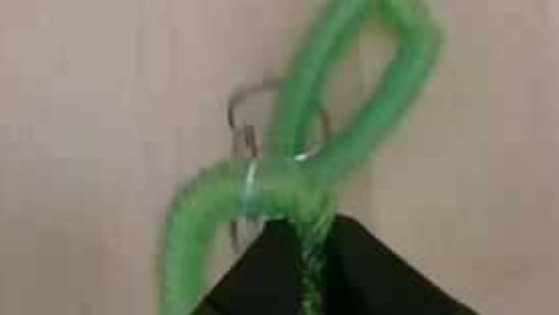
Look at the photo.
How far is point (132,5) from where the picture was taken?
A: 4 cm B: 2 cm C: 9 cm D: 18 cm
Answer: D: 18 cm
At what distance from the camera does point (103,307) appear?
A: 29 cm B: 17 cm C: 48 cm
Answer: B: 17 cm
Work out how far point (525,89) is from the camera's viewpoint.
A: 18 cm B: 4 cm C: 39 cm D: 8 cm
Answer: A: 18 cm
Find the depth of point (430,225).
A: 18 cm B: 31 cm
Answer: A: 18 cm
how far apart point (430,225) and point (509,5)
A: 3 cm B: 7 cm
Answer: B: 7 cm
Work out how far point (509,5) is from the camera's viewpoint.
A: 18 cm B: 7 cm C: 11 cm D: 30 cm
Answer: A: 18 cm
From the camera, how far is point (402,75)?
A: 10 cm B: 17 cm C: 6 cm D: 3 cm
Answer: B: 17 cm
